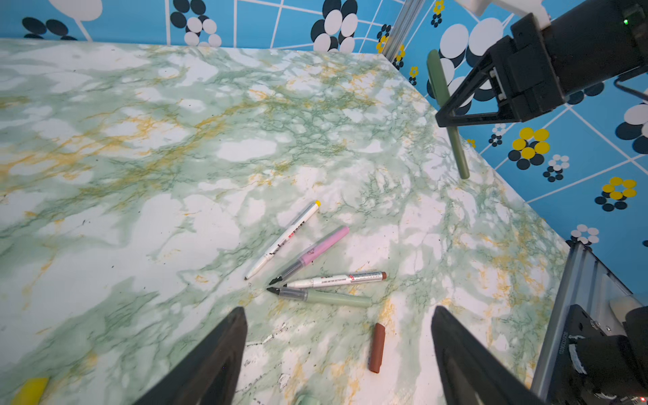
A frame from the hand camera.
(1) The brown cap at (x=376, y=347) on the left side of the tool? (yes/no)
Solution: No
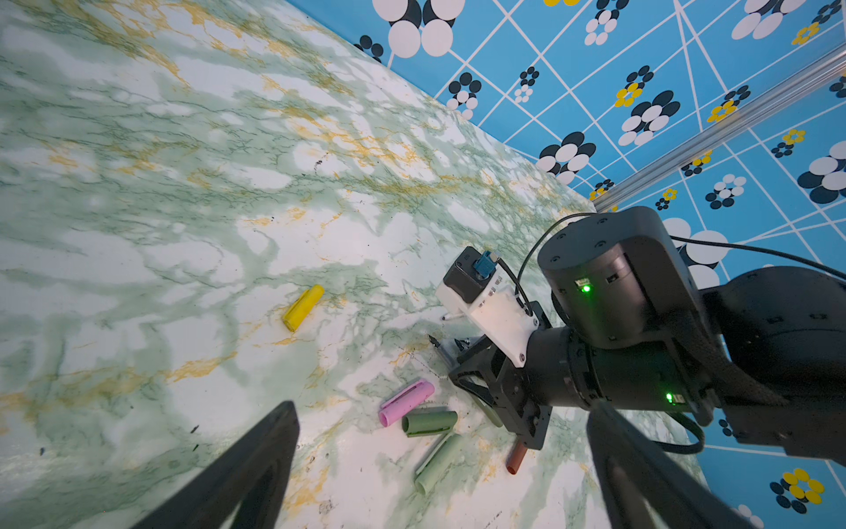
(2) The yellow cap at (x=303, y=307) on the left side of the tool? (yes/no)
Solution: Yes
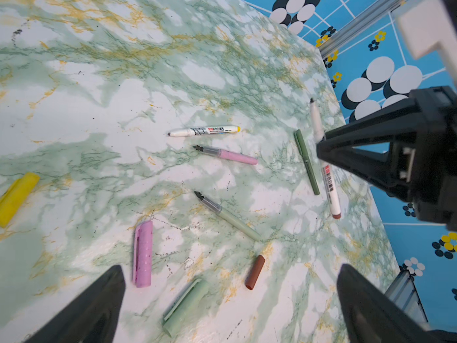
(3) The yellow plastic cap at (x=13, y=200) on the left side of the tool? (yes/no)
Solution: Yes
